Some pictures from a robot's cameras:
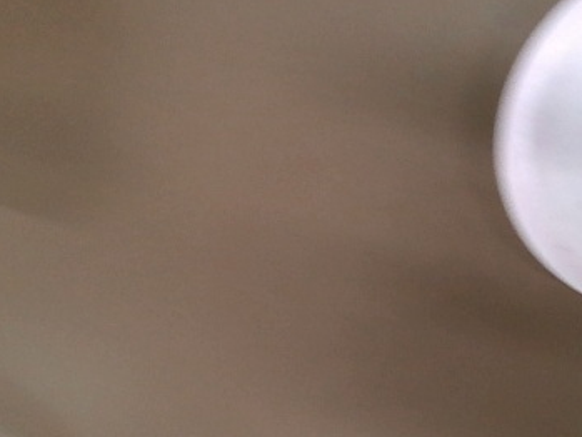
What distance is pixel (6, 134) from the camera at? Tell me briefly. Depth: 49.6 cm.
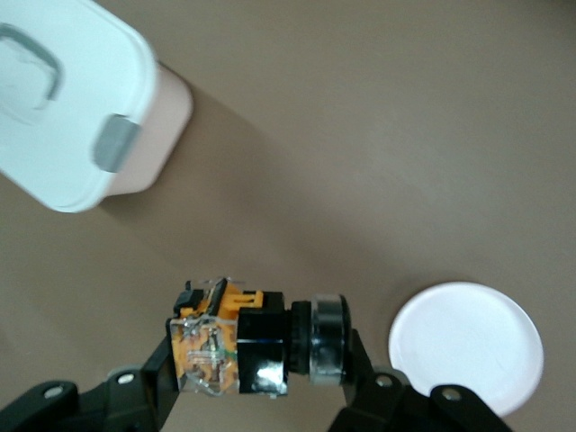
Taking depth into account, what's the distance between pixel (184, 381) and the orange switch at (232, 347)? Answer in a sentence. It's about 2.4 cm.
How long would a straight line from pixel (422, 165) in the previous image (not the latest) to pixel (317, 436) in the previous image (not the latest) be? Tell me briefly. Around 21.8 cm.
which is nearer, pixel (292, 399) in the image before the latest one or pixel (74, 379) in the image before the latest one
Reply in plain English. Pixel (292, 399) in the image before the latest one, it seems.
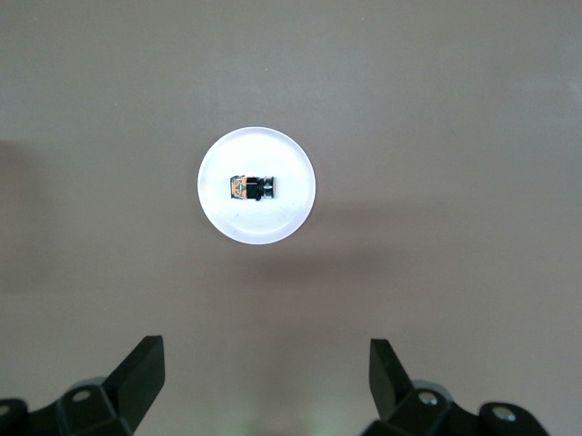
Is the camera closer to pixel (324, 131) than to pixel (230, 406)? yep
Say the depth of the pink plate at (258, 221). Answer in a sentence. It's about 58.2 cm away.
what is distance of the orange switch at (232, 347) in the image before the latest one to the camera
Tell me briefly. About 12.5 cm from the camera.
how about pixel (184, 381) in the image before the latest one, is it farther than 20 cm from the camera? nope
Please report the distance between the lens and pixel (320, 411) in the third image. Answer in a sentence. I'd estimate 64.4 cm.
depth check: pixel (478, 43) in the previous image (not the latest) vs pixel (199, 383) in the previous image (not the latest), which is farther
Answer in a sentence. That's pixel (478, 43) in the previous image (not the latest).
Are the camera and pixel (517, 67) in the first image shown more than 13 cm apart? yep
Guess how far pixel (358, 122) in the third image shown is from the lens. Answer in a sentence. That's 55.0 cm.
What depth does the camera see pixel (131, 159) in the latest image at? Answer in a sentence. Pixel (131, 159) in the latest image sits about 56.3 cm away.
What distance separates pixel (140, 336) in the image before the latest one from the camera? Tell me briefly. Roughly 57.9 cm from the viewpoint.
